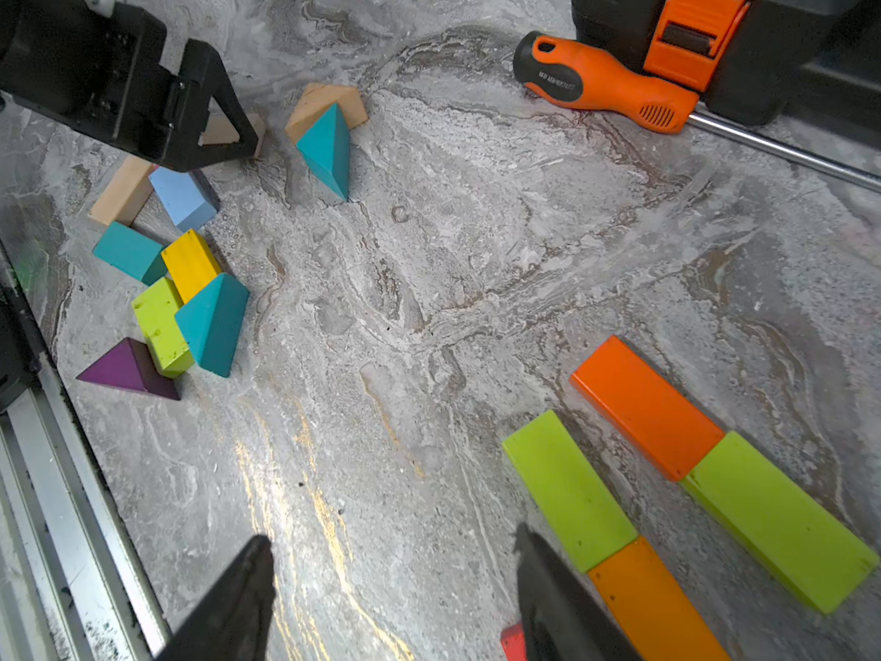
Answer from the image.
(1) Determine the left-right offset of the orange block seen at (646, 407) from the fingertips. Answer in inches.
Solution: Right: 4.5 in.
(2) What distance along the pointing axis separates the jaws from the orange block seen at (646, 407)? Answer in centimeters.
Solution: 9.7 cm.
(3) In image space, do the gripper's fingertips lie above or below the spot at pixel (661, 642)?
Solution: Above.
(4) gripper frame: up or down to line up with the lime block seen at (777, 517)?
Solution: Down.
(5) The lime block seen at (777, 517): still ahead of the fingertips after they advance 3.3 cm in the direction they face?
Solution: Yes.
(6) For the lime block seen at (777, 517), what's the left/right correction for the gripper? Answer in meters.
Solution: Right: 0.153 m.
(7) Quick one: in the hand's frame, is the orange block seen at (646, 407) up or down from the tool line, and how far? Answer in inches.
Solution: Down: 1.4 in.
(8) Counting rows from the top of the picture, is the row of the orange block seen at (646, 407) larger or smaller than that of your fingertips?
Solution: Smaller.
